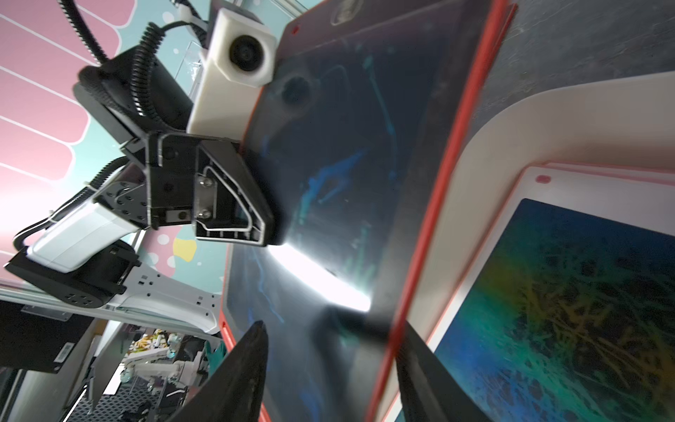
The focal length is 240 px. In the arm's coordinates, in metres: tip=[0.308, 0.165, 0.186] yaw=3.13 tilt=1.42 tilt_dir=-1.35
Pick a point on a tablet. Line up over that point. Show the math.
Tablet: pixel (552, 339)
Going straight down, the gripper lands at: (350, 344)
Offset right in the picture ≈ 0.027 m
Offset up in the picture ≈ 0.024 m
Picture right, in the arm's axes = (cos(yaw), sin(yaw)) = (cos(3.13), sin(3.13)) = (-1.000, 0.012)
Picture up, in the arm's axes = (-sin(yaw), cos(yaw)) = (-0.012, -1.000)
Move = offset right · picture right + offset up · picture up = 0.027 · (-1.000, 0.012) + 0.024 · (-0.012, -1.000) = (-0.027, -0.024) m
Target = tip + move = (0.308, 0.165) + (-0.027, -0.024) = (0.281, 0.141) m
Length of the move = √((-0.027)² + (-0.024)²) = 0.036 m
Lined up before moving (within 0.02 m)? 0.036 ≥ 0.02, so no
